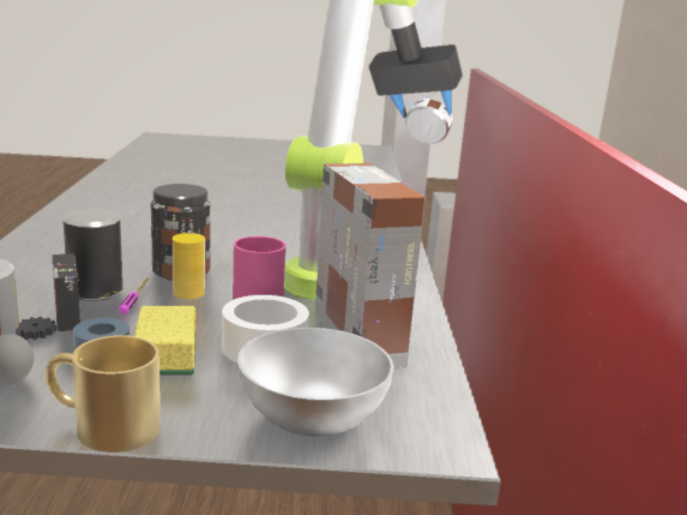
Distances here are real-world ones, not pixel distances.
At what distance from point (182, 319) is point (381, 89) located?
0.713 m

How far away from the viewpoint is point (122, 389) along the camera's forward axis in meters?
0.675

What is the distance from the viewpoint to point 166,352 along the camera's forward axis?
827 mm

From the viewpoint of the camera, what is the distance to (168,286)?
1.081 m

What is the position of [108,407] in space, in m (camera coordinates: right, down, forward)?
(-0.211, 0.135, 0.677)

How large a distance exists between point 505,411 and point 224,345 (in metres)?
0.779

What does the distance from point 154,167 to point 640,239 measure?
116.1 centimetres

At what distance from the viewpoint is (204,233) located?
1.095m

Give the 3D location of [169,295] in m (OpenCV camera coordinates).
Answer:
(-0.240, 0.053, 1.049)

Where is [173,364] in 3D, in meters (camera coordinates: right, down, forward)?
(-0.187, 0.117, 0.833)

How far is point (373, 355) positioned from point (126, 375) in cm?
25.8

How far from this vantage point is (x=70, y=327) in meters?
0.922

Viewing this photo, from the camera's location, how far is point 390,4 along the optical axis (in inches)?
51.04

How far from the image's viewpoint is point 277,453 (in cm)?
71.3

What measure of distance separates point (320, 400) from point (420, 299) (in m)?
0.441

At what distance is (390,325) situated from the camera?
2.852ft

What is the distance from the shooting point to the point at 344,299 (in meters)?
0.908

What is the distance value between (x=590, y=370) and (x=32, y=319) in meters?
0.730
